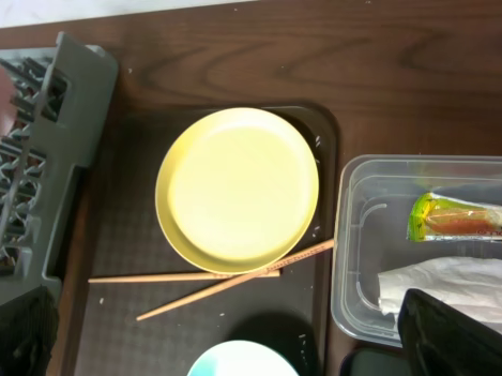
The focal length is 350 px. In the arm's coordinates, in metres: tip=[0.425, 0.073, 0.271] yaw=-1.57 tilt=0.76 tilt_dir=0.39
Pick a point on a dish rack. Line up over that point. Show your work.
Dish rack: pixel (63, 76)
Spot straight below the gripper: (317, 295)
Gap right in the image ≈ -0.275 m
Gap up in the image ≈ 0.251 m
Image right, in the arm's axes = (cos(yaw), sin(yaw)) = (cos(-1.57), sin(-1.57)) = (0.001, -1.000)
Image up, in the arm's axes = (-sin(yaw), cos(yaw)) = (1.000, 0.001)
Move = gap right × image right + gap up × image up = -0.275 × (0.001, -1.000) + 0.251 × (1.000, 0.001) = (0.251, 0.275) m
Target = tip + move = (0.425, 0.073) + (0.251, 0.275) = (0.676, 0.348) m
Length of the move = √(0.251² + 0.275²) = 0.372 m
Lined up to begin with (within 0.02 m)? 0.372 ≥ 0.02, so no
